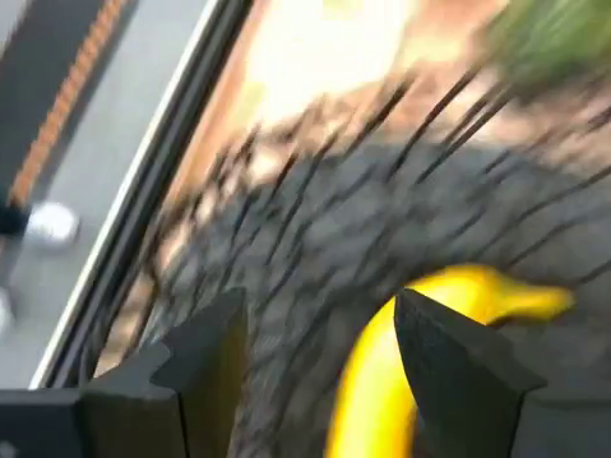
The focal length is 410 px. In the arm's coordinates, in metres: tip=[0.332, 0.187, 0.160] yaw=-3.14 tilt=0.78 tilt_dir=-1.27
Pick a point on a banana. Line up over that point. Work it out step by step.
Banana: pixel (385, 370)
Spot straight below the gripper: (364, 347)
Offset right in the picture ≈ 0.009 m
Offset up in the picture ≈ -0.011 m
Picture right, in the arm's axes = (cos(yaw), sin(yaw)) = (cos(-3.14), sin(-3.14)) = (-1.000, -0.002)
Picture up, in the arm's axes = (-sin(yaw), cos(yaw)) = (0.002, -1.000)
Move = offset right × picture right + offset up × picture up = 0.009 × (-1.000, -0.002) + (-0.011) × (0.002, -1.000) = (-0.009, 0.011) m
New position = tip + move = (0.332, 0.187) + (-0.009, 0.011) = (0.323, 0.198) m
Length of the move = √((-0.009)² + 0.011²) = 0.014 m
Lined up before moving (within 0.02 m)? 0.014 < 0.02, so yes
